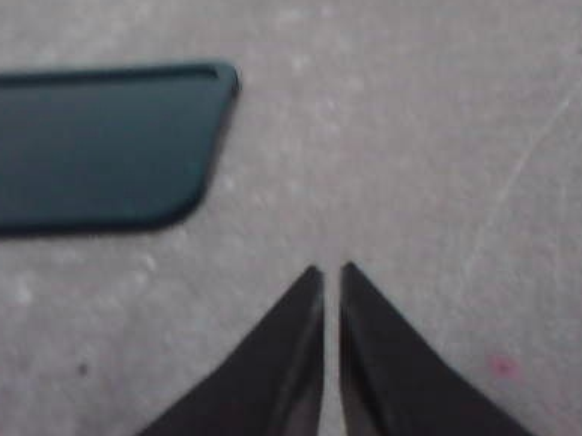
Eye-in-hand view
Along the line the hand is pointing, how far ahead of the fingertips does the dark flat tray near (29, 149) lie, in cm? Leave out the unit.
25.6

Lateral offset direction of the dark flat tray near (29, 149) relative to the TCP: left or right?
left

